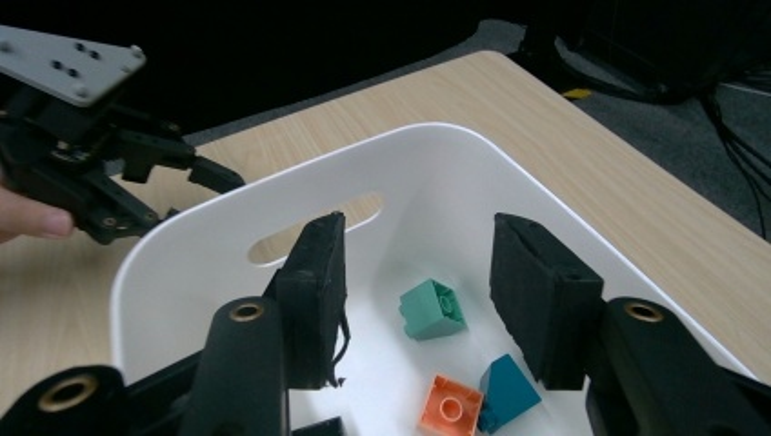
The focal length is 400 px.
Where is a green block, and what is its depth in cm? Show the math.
Pixel: (433, 307)
Endpoints: (422, 282), (438, 337)
Span in the image = √((438 - 422)² + (337 - 282)²) = 57 px
True span ≈ 4.0 cm
Distance from the camera = focal length × true span / span in the image = 400 × 4.0 / 57 = 28.1 cm
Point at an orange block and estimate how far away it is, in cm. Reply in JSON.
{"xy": [450, 406], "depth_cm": 23.6}
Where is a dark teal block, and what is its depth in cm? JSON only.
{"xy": [504, 389], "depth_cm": 23.1}
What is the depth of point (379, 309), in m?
0.302
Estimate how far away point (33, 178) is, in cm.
22.1
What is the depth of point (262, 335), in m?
0.061
